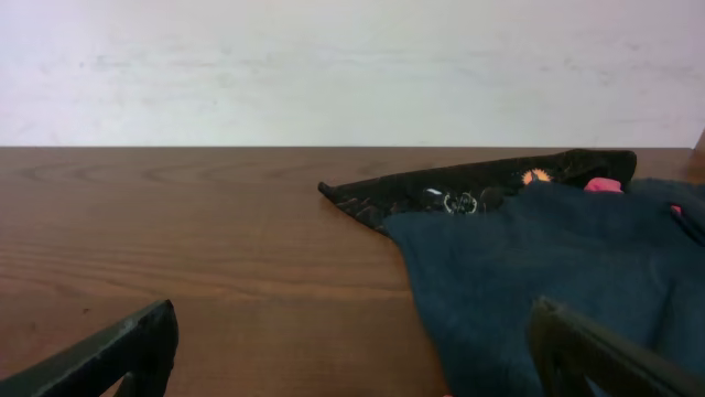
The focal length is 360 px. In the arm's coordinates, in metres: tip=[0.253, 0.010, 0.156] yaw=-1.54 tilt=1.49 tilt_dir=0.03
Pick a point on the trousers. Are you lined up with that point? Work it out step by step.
Trousers: at (529, 265)
Where the gripper would land if lowered straight down: below the image
Offset right in the image ≈ 0.146 m
Offset up in the image ≈ 0.168 m
Image right, in the arm's axes = (cos(yaw), sin(yaw)) = (cos(-1.54), sin(-1.54)) = (0.031, -1.000)
Image up, in the arm's axes = (-sin(yaw), cos(yaw)) = (1.000, 0.031)
Move = offset right × image right + offset up × image up = 0.146 × (0.031, -1.000) + 0.168 × (1.000, 0.031) = (0.173, -0.141) m
Goal = tip + move = (0.253, 0.010) + (0.173, -0.141) = (0.426, -0.131) m
Length of the move = √(0.173² + (-0.141)²) = 0.223 m
Lined up (within 0.02 m)? 0.223 ≥ 0.02, so no
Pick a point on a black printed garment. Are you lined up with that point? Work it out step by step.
Black printed garment: at (463, 193)
Where the gripper would land if lowered straight down: below the image
Offset right in the image ≈ 0.138 m
Offset up in the image ≈ 0.336 m
Image right, in the arm's axes = (cos(yaw), sin(yaw)) = (cos(-1.54), sin(-1.54)) = (0.031, -1.000)
Image up, in the arm's axes = (-sin(yaw), cos(yaw)) = (1.000, 0.031)
Move = offset right × image right + offset up × image up = 0.138 × (0.031, -1.000) + 0.336 × (1.000, 0.031) = (0.340, -0.128) m
Goal = tip + move = (0.253, 0.010) + (0.340, -0.128) = (0.593, -0.118) m
Length of the move = √(0.340² + (-0.128)²) = 0.363 m
Lined up (within 0.02 m)? 0.363 ≥ 0.02, so no
